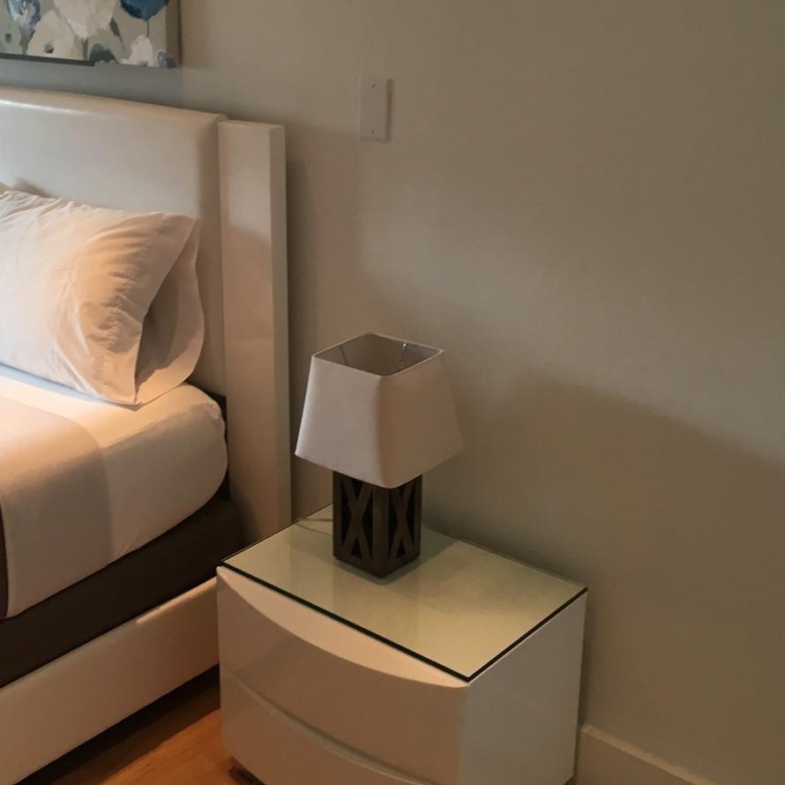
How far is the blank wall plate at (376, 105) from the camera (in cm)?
217.0
